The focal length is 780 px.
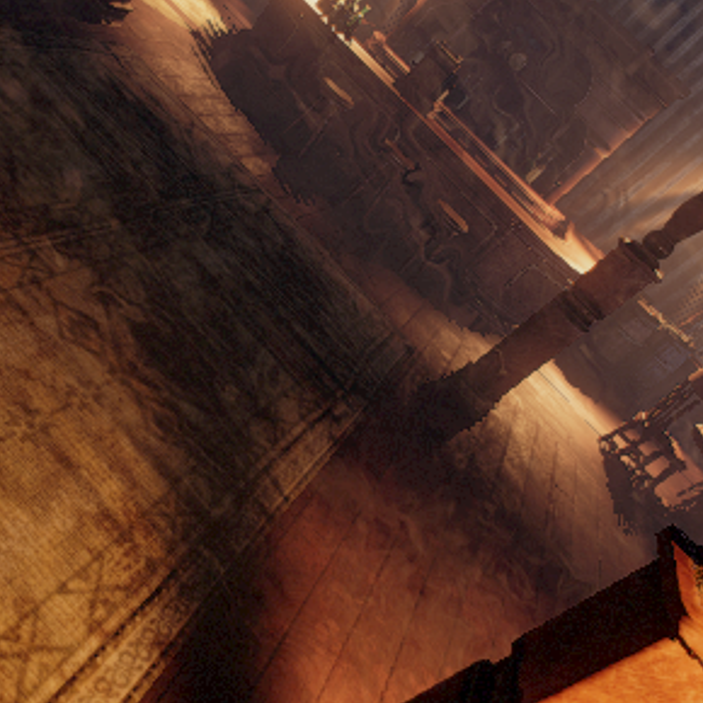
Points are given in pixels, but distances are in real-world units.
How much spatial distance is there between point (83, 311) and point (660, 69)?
26.7 ft

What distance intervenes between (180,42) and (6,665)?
264 inches

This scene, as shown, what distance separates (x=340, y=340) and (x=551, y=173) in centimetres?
614

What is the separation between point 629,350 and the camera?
9.57m

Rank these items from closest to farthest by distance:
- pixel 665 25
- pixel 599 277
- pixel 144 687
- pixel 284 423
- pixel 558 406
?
pixel 144 687 → pixel 284 423 → pixel 599 277 → pixel 558 406 → pixel 665 25

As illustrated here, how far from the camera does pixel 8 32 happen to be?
4.88 meters

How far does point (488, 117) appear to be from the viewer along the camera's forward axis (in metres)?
10.5

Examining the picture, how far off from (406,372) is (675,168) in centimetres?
594

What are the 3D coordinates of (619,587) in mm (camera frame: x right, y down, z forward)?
(566, 517, 1817)

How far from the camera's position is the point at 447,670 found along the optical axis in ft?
12.5

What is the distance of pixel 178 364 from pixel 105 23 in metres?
4.01

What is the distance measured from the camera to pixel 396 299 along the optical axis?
271 inches

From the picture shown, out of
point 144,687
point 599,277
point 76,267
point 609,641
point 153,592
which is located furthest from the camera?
point 599,277

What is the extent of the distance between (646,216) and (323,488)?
25.3 ft

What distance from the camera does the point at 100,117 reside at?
5.00 m

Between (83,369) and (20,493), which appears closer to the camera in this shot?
(20,493)

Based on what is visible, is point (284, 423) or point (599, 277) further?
point (599, 277)

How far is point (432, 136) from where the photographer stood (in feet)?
26.3

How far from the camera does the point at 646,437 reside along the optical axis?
307 inches

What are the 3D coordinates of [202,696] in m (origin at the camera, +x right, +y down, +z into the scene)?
(-0.53, 1.20, 2.64)

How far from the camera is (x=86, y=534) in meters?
2.67

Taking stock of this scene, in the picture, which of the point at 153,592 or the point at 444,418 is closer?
the point at 153,592

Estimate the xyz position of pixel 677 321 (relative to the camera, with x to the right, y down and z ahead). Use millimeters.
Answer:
(4009, -390, 10630)
